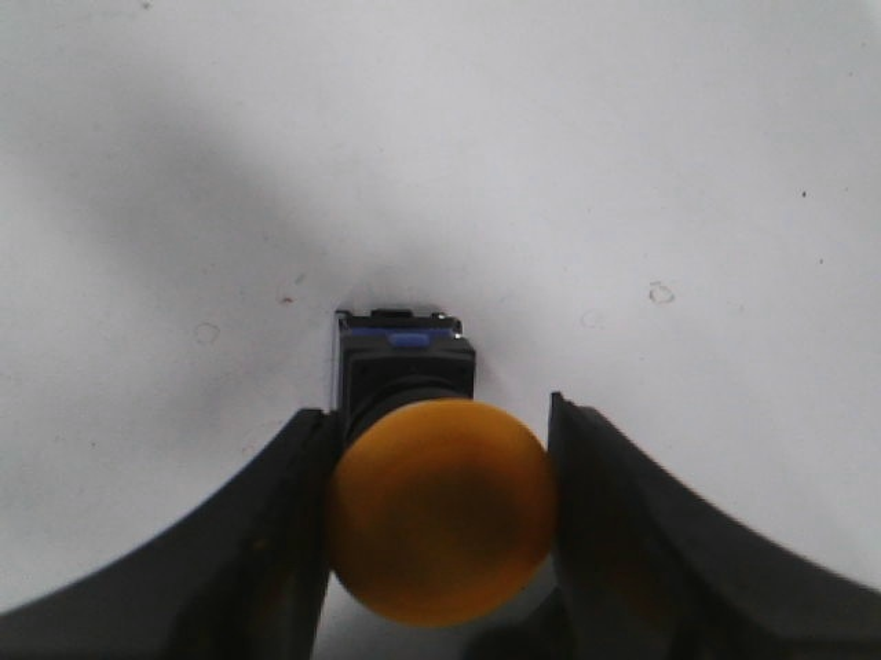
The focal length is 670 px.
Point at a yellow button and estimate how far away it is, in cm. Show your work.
Location: (442, 521)
Edges: (326, 512), (555, 512)
Apparent size = 555 - 326 = 229 px
Physical size ≈ 3.7 cm
Depth = focal length × physical size / apparent size = 670 × 3.7 / 229 = 10.8 cm
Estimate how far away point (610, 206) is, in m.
0.189
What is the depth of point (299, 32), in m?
0.156
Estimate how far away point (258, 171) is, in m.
0.159
